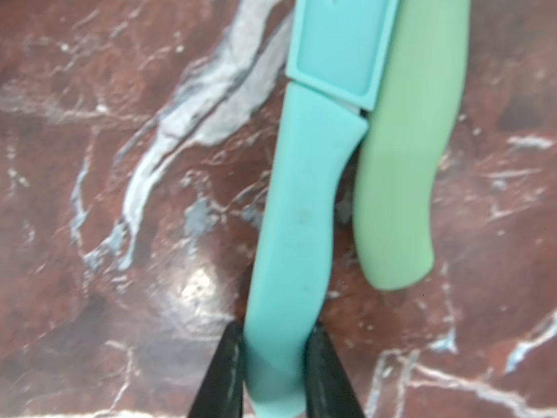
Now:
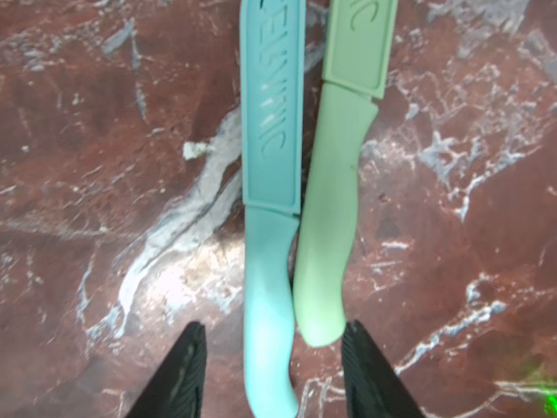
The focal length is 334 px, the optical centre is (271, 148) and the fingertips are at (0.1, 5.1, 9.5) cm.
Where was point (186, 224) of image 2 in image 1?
[212, 103]
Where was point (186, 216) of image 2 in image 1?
[212, 89]
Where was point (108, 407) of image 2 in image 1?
[113, 366]
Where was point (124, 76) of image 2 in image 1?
out of view
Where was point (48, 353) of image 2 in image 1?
[39, 285]
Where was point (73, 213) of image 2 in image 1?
[62, 83]
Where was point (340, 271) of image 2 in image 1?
[426, 178]
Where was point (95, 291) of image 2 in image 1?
[93, 200]
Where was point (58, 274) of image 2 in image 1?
[47, 173]
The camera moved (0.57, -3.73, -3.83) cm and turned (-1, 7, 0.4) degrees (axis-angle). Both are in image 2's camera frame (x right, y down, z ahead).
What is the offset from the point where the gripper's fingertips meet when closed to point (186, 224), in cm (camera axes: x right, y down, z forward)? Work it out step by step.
Match in image 1: (212, 103)
Lens distortion: small
With the camera's turn undone = (212, 103) rotated by (1, -7, -0.4) degrees = (168, 96)
Disparity in y = 96 - 224 = -128 px
Pixels from centre = 96 - 148 = -52 px
Depth = (focal length * move down - pixels from centre * move ahead) / disparity = (334 * (-3.73) - (-52) * (-3.83)) / (-128) = (-1245.82 - 199.16) / (-128) = -1444.98 / (-128) = 11.3 cm
Right of the camera: about -2.9 cm
Down from the camera: about 2.4 cm
From the fingertips = (right, down, depth) - fingertips = (-2.9, 2.4, 11.3) - (0.1, 5.1, 9.5) = (-3.0, -2.7, 1.8) cm
Between the fingers? no
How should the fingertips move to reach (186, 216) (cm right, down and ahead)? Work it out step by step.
Match in image 1: (212, 89)
Lens distortion: small
With the camera's turn undone = (212, 89) rotated by (1, -7, -0.4) degrees = (168, 82)
Disparity in y = 82 - 216 = -134 px
Pixels from centre = 82 - 148 = -66 px
Depth = (focal length * move down - pixels from centre * move ahead) / disparity = (334 * (-3.73) - (-66) * (-3.83)) / (-134) = (-1245.82 - 252.78) / (-134) = -1498.6 / (-134) = 11.2 cm
Right of the camera: about -2.9 cm
Down from the camera: about 2.1 cm
From the fingertips = (right, down, depth) - fingertips = (-2.9, 2.1, 11.2) - (0.1, 5.1, 9.5) = (-3.0, -3.0, 1.7) cm
Between the fingers? no
